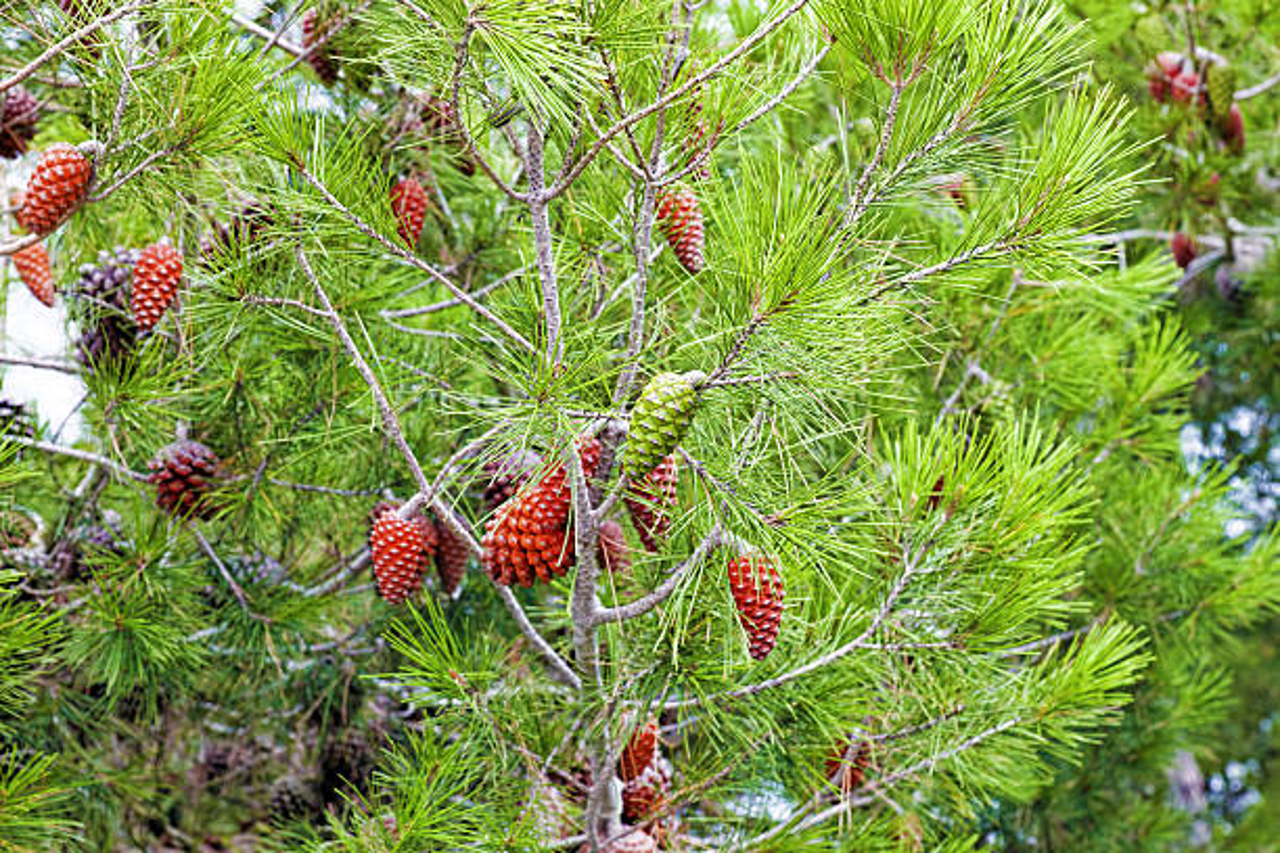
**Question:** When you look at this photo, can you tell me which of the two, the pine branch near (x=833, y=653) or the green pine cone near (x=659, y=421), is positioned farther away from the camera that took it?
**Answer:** The pine branch.

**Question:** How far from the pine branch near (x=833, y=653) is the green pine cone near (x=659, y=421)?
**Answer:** 11.8 in.

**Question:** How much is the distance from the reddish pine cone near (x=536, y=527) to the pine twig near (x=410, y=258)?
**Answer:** 8.8 in.

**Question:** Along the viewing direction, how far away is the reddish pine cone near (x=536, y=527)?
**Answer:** 40.3 in.

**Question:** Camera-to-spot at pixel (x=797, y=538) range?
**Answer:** 40.5 in.

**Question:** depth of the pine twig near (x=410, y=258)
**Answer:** 45.0 in.

